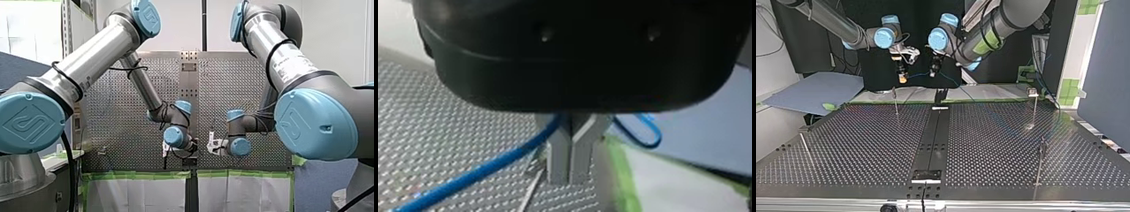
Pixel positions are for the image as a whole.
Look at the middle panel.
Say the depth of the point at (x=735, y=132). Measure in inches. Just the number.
43.3
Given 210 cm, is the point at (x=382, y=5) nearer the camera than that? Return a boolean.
true
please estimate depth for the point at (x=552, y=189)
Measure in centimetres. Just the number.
63.0
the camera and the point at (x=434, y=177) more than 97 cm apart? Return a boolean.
false
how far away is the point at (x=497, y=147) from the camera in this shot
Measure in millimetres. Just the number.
670
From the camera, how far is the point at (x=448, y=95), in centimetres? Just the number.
76.2
